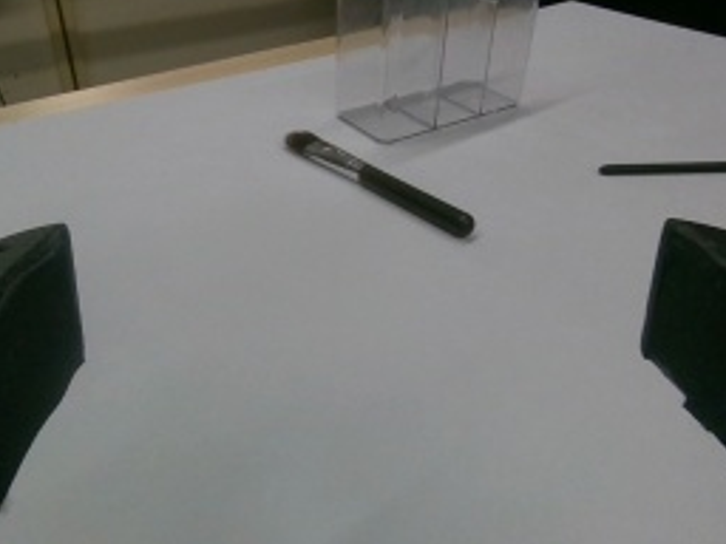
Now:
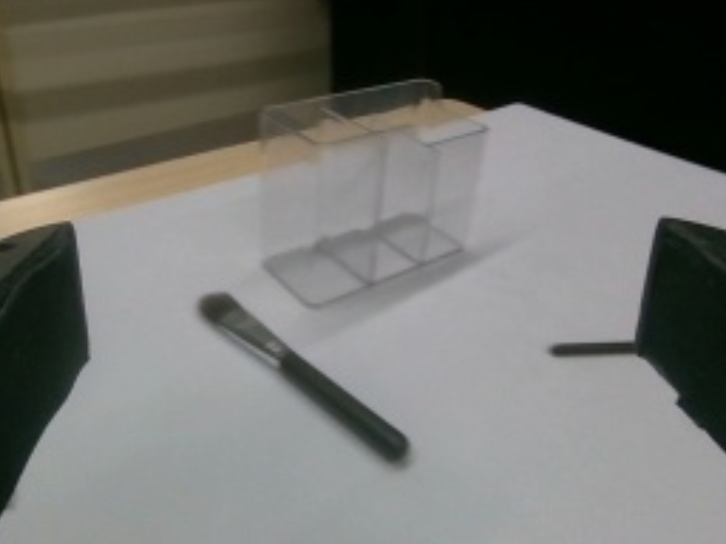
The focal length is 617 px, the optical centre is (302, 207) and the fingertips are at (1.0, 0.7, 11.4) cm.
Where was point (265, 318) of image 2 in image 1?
[343, 146]
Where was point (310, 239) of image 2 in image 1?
[380, 98]
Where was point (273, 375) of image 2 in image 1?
[353, 186]
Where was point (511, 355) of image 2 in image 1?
[564, 174]
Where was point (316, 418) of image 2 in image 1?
[392, 212]
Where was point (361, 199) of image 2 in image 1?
[425, 68]
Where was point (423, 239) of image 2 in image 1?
[481, 98]
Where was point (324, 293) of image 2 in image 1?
[394, 133]
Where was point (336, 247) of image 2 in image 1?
[403, 104]
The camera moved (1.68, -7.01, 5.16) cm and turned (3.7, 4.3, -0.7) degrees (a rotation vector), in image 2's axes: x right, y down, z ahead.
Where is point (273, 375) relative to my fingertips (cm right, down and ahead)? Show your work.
Same point in image 1: (353, 186)
Lens distortion: small
Corrected for the turn = (353, 186) rotated by (-3.7, -4.3, 0.7) degrees = (307, 226)
Shift in y = 226 - 375 = -149 px
Pixels from centre = 226 - 207 = 19 px
Depth = (focal length * move down - pixels from centre * move ahead) / shift = (617 * (-7.01) - 19 * 5.16) / (-149) = (-4325.17 - 98.04) / (-149) = -4423.21 / (-149) = 29.7 cm
Right of the camera = (x - centre x) * depth / focal length = (273 - 302) * 29.7 / 617 = -1.4 cm
Down from the camera = (y - centre y) * depth / focal length = (375 - 207) * 29.7 / 617 = 8.1 cm
Offset = (right, down, depth) - fingertips = (-1.4, 8.1, 29.7) - (1.0, 0.7, 11.4) = (-2.4, 7.4, 18.3) cm
Between the fingers? no
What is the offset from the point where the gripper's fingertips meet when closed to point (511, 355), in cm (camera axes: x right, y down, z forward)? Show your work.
Same point in image 1: (564, 174)
Lens distortion: small
Corrected for the turn = (564, 174) rotated by (-3.7, -4.3, 0.7) degrees = (511, 217)
Shift in y = 217 - 355 = -138 px
Pixels from centre = 217 - 207 = 10 px
Depth = (focal length * move down - pixels from centre * move ahead) / shift = (617 * (-7.01) - 10 * 5.16) / (-138) = (-4325.17 - 51.6) / (-138) = -4376.77 / (-138) = 31.7 cm
Right of the camera = (x - centre x) * depth / focal length = (511 - 302) * 31.7 / 617 = 10.7 cm
Down from the camera = (y - centre y) * depth / focal length = (355 - 207) * 31.7 / 617 = 7.6 cm
Offset = (right, down, depth) - fingertips = (10.7, 7.6, 31.7) - (1.0, 0.7, 11.4) = (9.7, 6.9, 20.3) cm
Between the fingers? no
